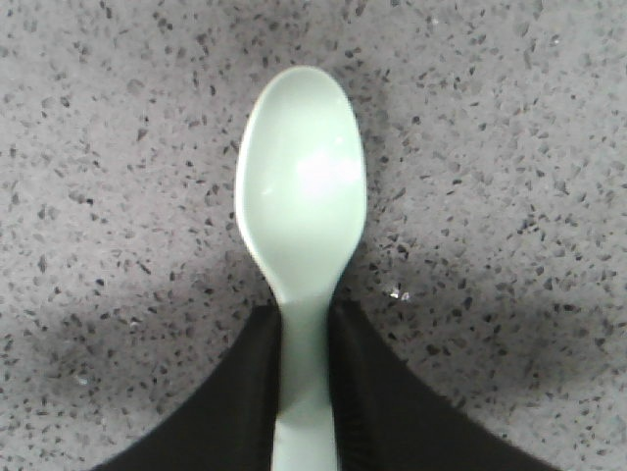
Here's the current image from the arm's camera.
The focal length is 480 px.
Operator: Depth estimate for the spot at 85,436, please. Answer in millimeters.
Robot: 129 mm
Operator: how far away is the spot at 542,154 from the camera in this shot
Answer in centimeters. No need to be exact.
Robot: 13 cm
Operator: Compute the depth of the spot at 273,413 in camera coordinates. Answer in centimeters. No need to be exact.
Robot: 10 cm
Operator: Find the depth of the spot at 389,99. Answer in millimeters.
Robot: 129 mm
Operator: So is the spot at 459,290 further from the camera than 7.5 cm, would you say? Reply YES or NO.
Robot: YES
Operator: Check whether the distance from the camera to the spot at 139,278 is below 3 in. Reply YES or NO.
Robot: NO
